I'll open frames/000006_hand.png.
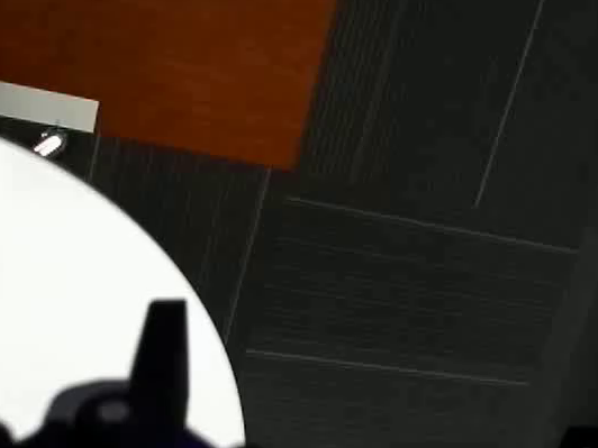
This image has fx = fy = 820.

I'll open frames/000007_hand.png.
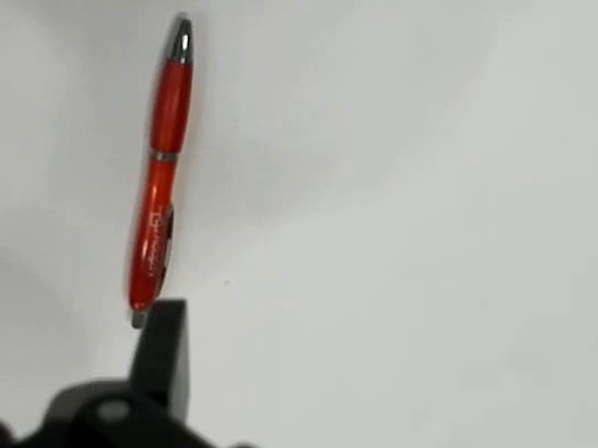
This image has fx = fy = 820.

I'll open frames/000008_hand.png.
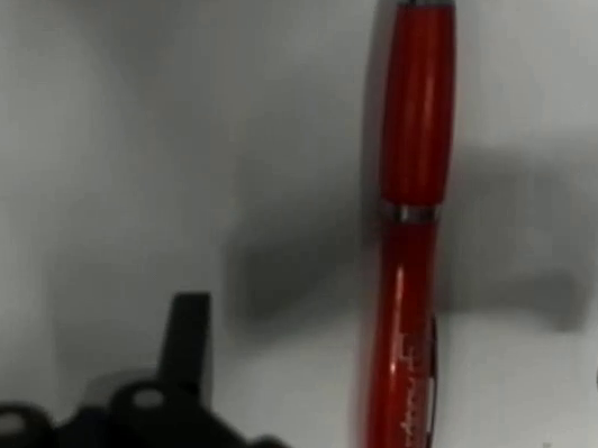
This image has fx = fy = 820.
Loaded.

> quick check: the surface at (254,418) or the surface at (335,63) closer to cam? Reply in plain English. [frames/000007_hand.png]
The surface at (335,63), by the look of it.
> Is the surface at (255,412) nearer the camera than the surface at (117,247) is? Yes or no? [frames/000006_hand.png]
no
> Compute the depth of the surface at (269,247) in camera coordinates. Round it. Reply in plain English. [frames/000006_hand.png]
Roughly 6 ft from the viewpoint.
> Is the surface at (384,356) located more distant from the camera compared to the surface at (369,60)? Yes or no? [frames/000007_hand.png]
yes
